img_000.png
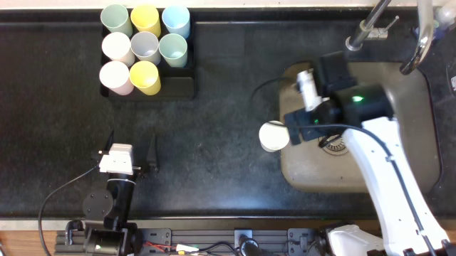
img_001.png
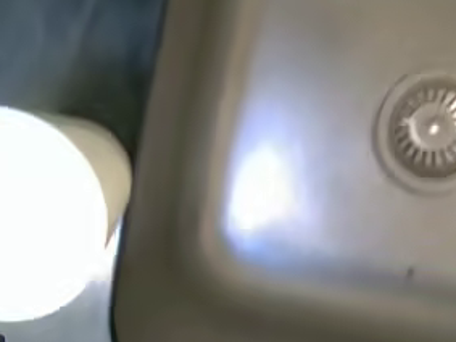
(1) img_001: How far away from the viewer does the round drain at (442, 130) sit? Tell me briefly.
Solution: The round drain at (442, 130) sits about 28.3 centimeters away.
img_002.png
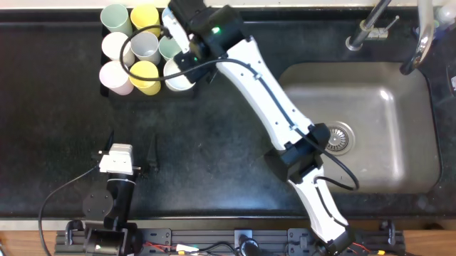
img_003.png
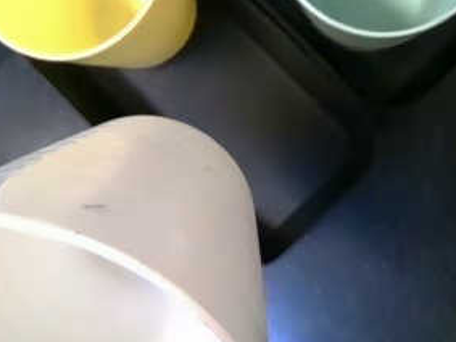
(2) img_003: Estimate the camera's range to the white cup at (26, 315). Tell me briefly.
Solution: About 13.3 centimeters.
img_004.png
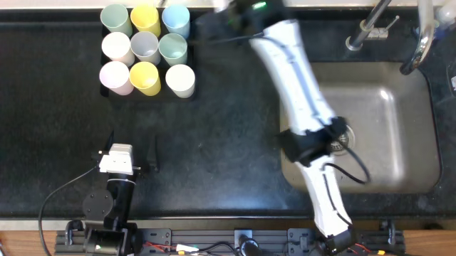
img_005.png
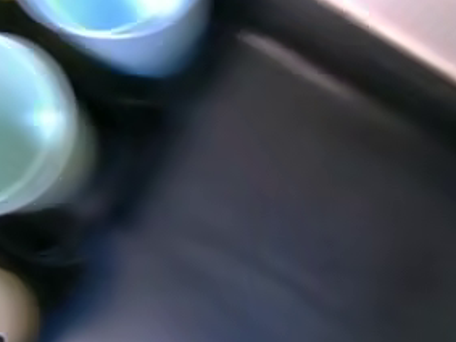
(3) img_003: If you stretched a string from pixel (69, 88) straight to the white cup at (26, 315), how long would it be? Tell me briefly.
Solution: Approximately 18.4 centimeters.
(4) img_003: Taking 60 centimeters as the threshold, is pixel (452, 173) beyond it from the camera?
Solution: no
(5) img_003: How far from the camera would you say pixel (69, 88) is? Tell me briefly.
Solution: The camera is 29.5 centimeters from pixel (69, 88).
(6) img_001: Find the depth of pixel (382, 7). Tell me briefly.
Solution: Maybe 28.0 centimeters.
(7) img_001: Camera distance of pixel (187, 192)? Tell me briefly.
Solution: Roughly 29.0 centimeters.
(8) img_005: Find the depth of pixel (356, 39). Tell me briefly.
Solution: It's roughly 26.3 centimeters from the lens.
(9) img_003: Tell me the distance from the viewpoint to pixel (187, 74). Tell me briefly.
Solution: Looks like 28.3 centimeters.
